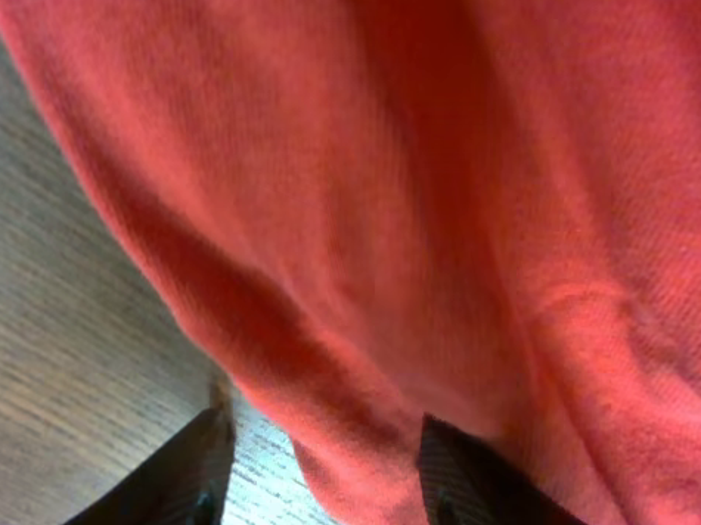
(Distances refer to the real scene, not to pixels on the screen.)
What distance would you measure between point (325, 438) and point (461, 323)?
0.114 ft

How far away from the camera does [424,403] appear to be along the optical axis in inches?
3.67

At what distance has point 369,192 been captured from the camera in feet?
0.25

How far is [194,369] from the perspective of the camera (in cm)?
9.1

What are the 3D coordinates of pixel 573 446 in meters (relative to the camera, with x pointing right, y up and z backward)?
(0.043, -0.035, -0.094)

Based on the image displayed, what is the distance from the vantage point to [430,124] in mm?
77

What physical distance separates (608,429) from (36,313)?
0.359 ft

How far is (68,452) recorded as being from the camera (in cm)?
9.8

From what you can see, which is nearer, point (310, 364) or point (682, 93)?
point (682, 93)

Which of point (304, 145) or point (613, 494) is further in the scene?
point (613, 494)

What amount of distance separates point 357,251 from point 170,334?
0.04 m

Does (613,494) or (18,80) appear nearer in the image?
(18,80)

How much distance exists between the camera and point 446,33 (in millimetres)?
73

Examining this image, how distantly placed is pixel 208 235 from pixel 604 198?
65 mm

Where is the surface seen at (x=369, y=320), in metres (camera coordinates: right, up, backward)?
(0.003, -0.010, -0.084)

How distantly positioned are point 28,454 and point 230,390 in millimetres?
47

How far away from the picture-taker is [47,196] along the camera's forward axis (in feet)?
0.25

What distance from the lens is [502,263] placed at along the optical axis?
8.5cm

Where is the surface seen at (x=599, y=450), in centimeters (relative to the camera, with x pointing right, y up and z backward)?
(4.8, -3.6, -9.5)

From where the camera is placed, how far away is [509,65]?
74 millimetres

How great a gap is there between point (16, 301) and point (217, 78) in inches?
2.18
